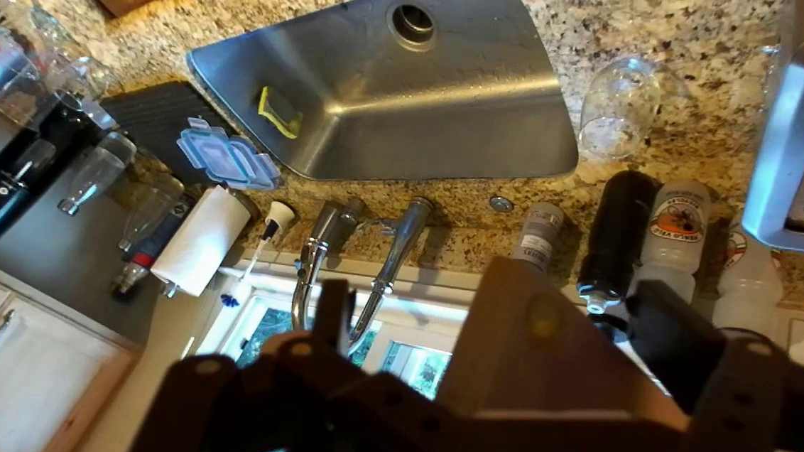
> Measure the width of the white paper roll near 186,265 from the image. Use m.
Best guess: 0.140 m.
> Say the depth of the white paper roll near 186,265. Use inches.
About 54.8 in from the camera.
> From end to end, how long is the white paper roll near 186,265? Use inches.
Roughly 11.2 in.
